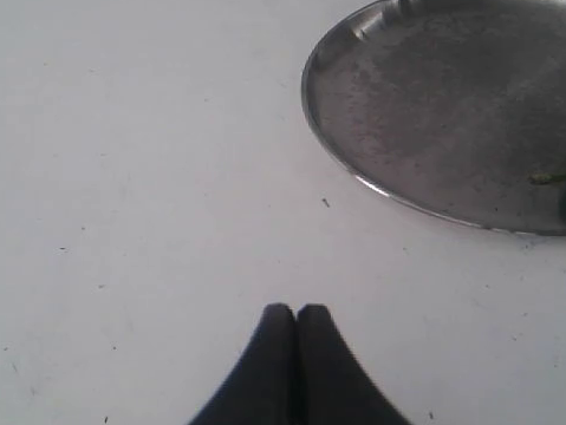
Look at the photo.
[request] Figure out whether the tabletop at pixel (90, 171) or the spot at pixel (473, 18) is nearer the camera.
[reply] the tabletop at pixel (90, 171)
